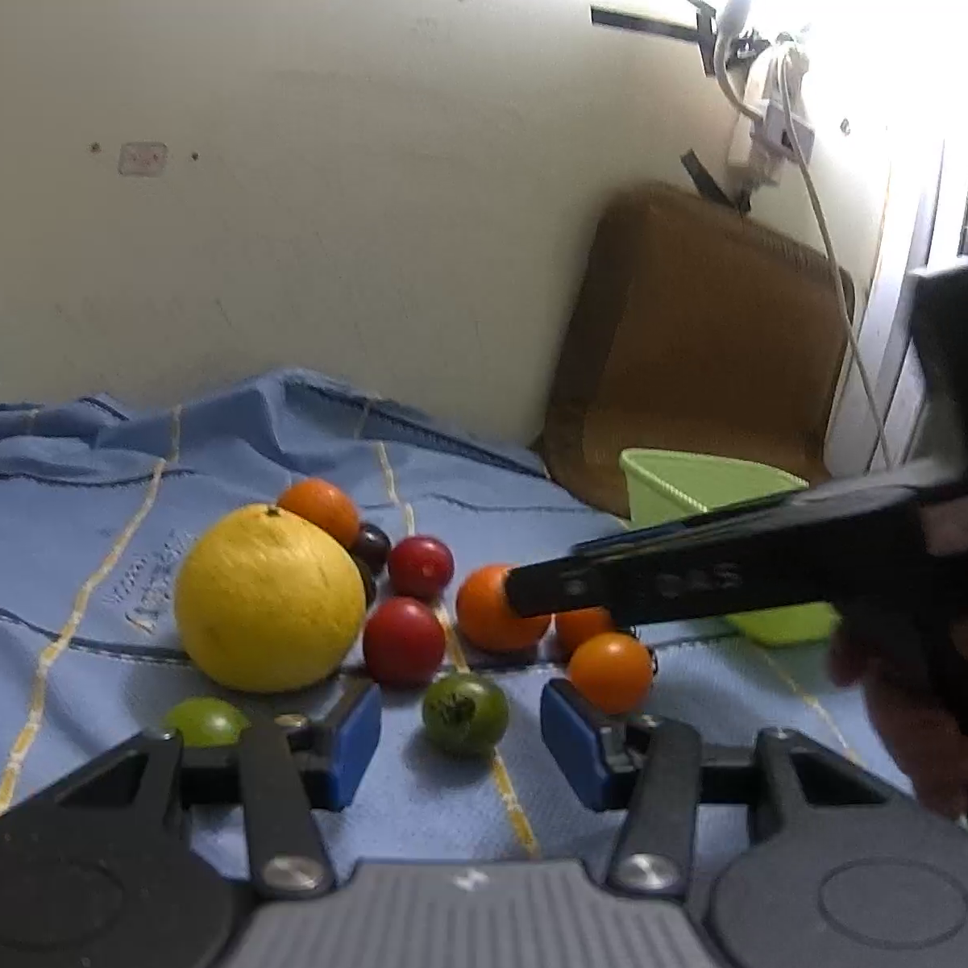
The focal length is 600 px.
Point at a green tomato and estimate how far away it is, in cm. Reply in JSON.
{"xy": [466, 711], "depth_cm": 17.7}
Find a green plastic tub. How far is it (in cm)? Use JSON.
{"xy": [721, 482], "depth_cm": 41.6}
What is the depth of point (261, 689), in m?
0.19
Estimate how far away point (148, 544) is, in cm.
26.7
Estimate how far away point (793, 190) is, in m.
0.47
